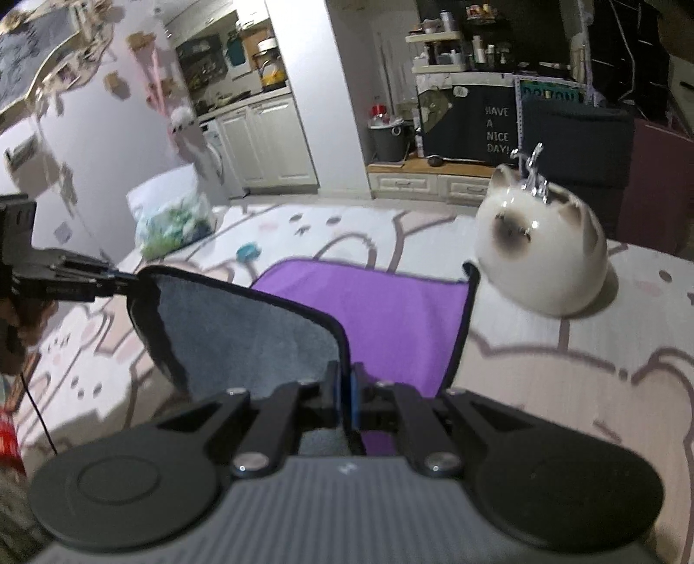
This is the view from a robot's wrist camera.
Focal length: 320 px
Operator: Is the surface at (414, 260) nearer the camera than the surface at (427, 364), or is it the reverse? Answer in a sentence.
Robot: Pretty sure it's the surface at (427, 364).
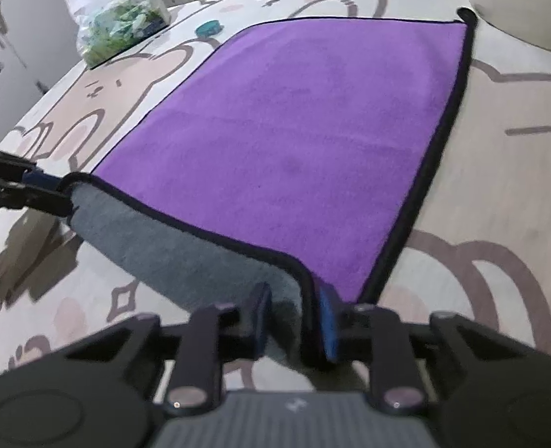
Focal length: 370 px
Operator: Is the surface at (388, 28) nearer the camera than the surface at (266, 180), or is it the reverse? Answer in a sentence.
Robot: Pretty sure it's the surface at (266, 180).
